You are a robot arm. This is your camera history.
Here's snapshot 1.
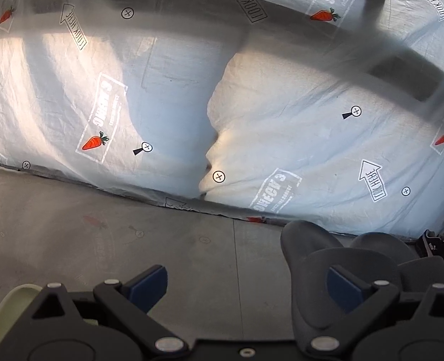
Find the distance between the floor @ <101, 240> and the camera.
18.2 inches.
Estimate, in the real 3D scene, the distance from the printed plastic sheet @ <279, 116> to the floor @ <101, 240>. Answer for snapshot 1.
17.4 inches.
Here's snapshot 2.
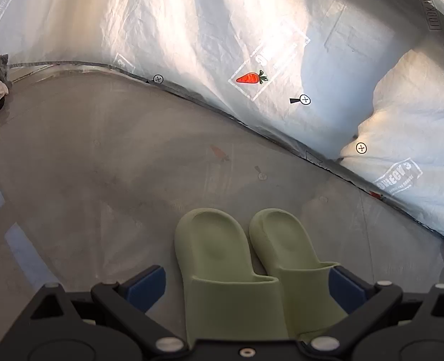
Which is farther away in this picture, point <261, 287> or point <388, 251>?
Point <388, 251>.
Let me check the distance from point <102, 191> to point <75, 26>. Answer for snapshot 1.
15.9 inches.
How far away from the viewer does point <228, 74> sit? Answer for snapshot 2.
23.5 inches.
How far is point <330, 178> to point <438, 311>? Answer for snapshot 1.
23.2 inches.
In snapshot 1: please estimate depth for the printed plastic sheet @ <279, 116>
21.9 inches.
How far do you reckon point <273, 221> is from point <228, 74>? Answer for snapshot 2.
15.5 inches.
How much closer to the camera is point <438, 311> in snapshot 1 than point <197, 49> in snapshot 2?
20.5 inches.
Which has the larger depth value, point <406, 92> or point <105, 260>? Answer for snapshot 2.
Point <406, 92>.
